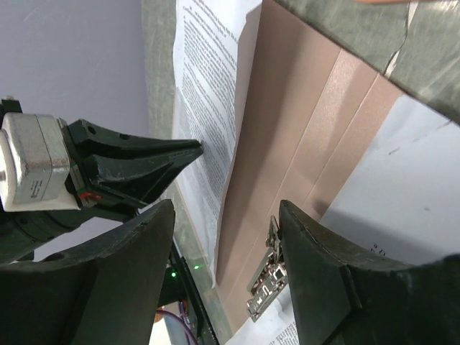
The side-to-side move that centers the gripper on the silver clip near column 269, row 282 is 2.7 cm right.
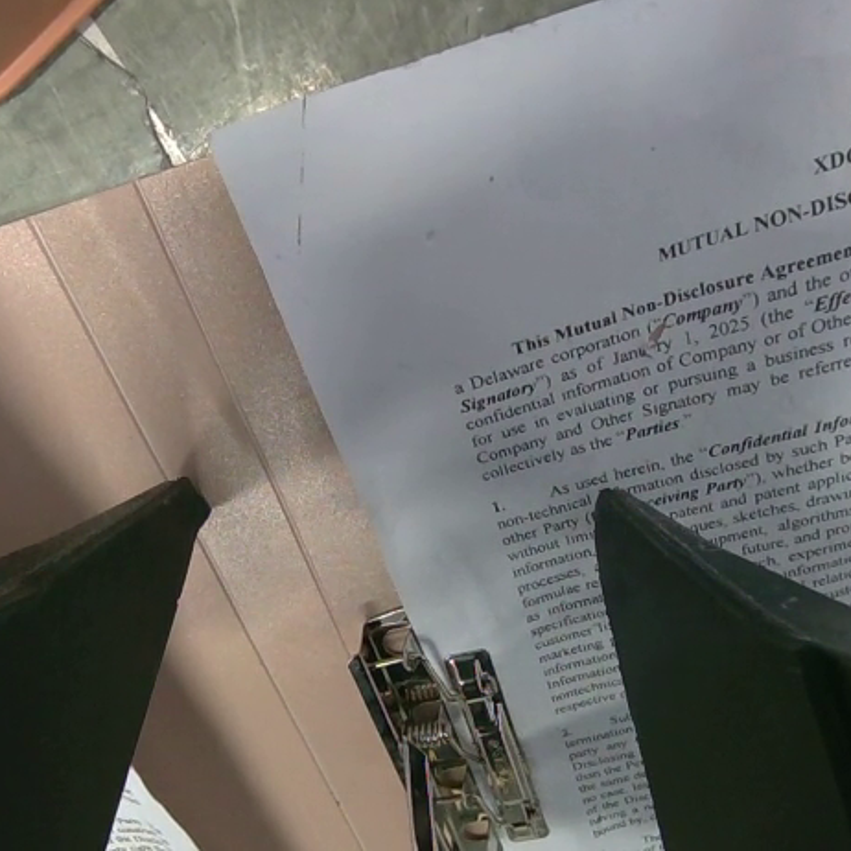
The side-to-side move that centers the gripper on the silver clip is 1.2 cm right.
